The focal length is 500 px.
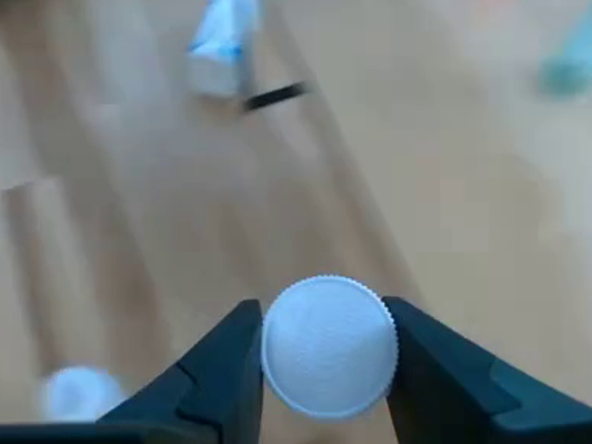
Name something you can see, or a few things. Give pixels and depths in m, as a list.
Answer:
- bottle [329,346]: 0.090 m

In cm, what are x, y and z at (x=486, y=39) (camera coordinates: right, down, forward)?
(9.6, -9.3, 25.7)

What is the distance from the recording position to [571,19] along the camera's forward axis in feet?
0.87

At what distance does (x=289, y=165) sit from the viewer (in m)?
0.39

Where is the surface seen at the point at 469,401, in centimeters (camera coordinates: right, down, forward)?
(2.2, 2.3, 6.3)

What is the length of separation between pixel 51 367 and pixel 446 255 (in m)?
0.27

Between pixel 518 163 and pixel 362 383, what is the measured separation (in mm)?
177

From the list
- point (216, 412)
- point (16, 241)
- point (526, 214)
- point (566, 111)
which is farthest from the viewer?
point (16, 241)

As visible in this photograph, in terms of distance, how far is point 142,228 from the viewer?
36.5 cm

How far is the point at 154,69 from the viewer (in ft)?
1.37

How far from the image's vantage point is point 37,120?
396 millimetres

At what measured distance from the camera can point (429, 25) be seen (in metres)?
0.26

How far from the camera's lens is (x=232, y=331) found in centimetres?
8.7

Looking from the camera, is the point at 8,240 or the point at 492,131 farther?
the point at 8,240

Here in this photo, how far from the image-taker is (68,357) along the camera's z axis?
12.90 inches

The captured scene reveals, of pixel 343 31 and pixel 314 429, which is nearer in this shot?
pixel 343 31

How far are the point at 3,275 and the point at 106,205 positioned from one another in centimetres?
8.7
